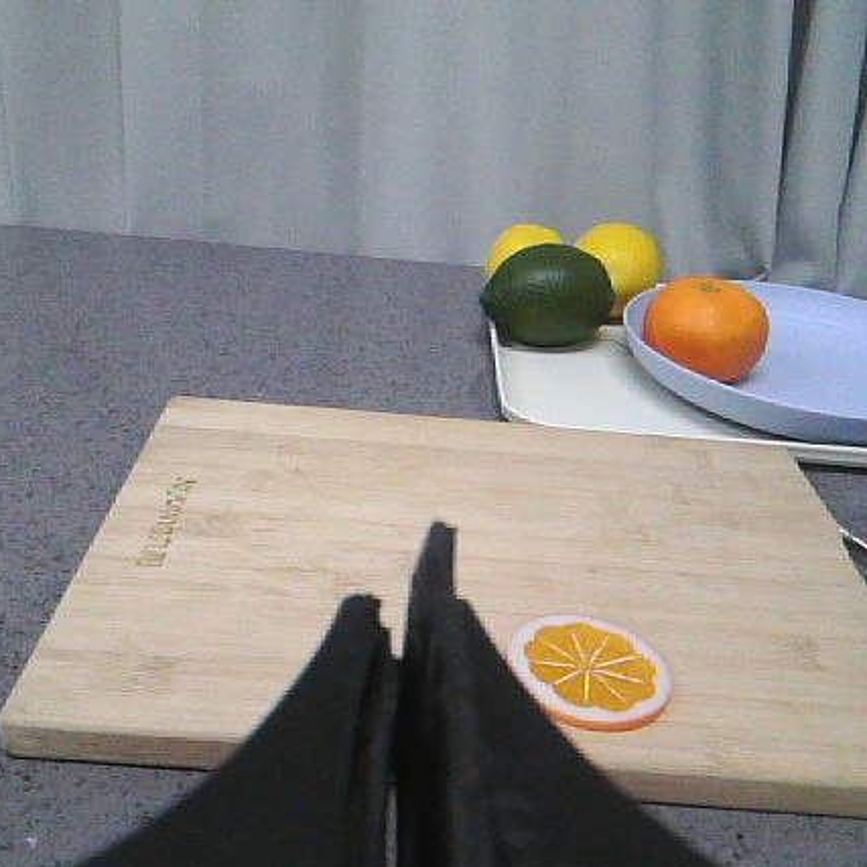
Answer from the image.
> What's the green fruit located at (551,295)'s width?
about 0.086 metres
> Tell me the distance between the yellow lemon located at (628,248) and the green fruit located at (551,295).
about 0.102 metres
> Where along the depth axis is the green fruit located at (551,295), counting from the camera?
about 0.638 metres
